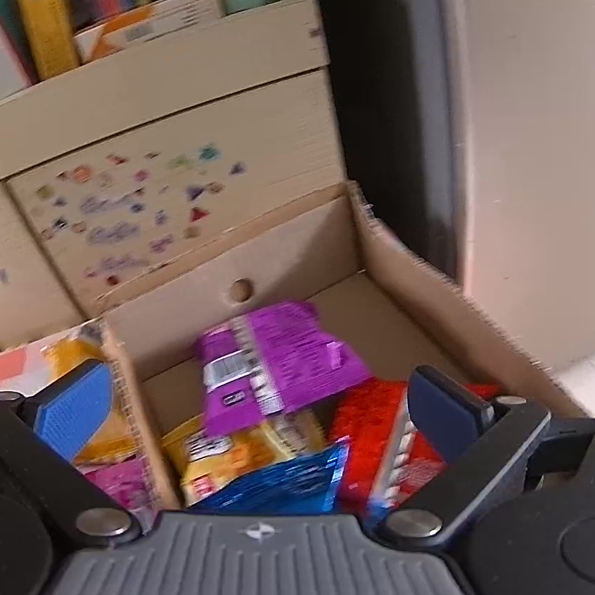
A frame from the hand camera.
From the image, the width of the pink packet at 268,362 is estimated at 7.9cm.
Of the cardboard box at 190,8 and the pink packet at 268,362, the more distant from the viewpoint is the cardboard box.
